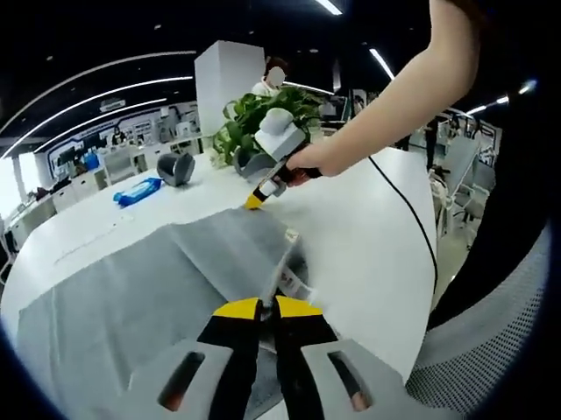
Give me the depth of point (222, 101). [m]

2.70 metres

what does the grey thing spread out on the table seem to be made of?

fabric

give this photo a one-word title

teamwork

So which is further, point (340, 169) or the flat grey towel located at (131, 298)?

Point (340, 169)

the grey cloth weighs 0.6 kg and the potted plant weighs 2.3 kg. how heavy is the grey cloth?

the grey cloth weighs 0.6 kg.

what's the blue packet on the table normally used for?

probably holding wipes or tissues

